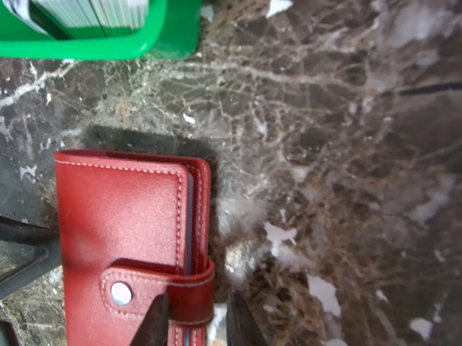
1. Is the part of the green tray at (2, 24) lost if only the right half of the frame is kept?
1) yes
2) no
1)
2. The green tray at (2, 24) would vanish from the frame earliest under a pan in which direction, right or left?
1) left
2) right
2)
